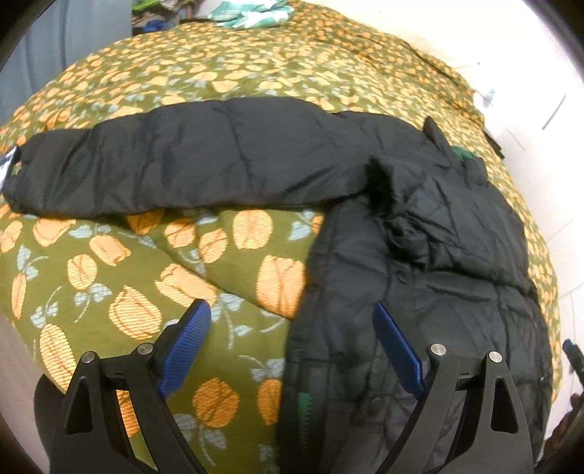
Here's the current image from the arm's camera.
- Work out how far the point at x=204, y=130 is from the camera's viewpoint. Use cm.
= 19.0
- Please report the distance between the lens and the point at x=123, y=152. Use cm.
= 16.0
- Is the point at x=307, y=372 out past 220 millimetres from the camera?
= nope
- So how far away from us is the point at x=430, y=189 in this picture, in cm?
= 20.4
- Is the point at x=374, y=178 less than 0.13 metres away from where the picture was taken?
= nope
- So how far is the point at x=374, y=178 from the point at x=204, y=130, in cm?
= 18.5
